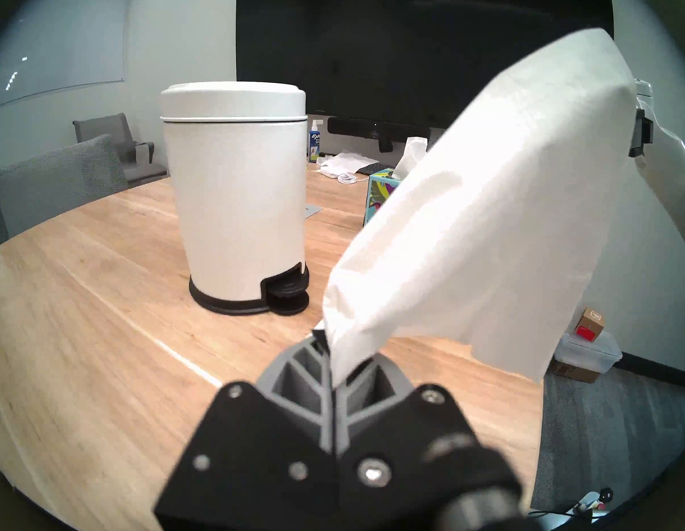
**Question:** Guess how far pixel [312, 129] is from the lens. [feet]
**Answer:** about 4.0 feet

**Question:** Which sits in front relative to the camera, pixel [577, 366] or pixel [101, 396]?
**Answer:** pixel [101, 396]

**Question:** Along the viewing direction, how far away is pixel [138, 145] in feet?
**Answer:** about 6.4 feet

**Question:** From the camera's point of view, is pixel [269, 68] or pixel [99, 49] farther away?
**Answer:** pixel [99, 49]

**Question:** Let me check the distance from pixel [312, 129] to pixel [97, 70]. [feet]
**Answer:** about 6.6 feet

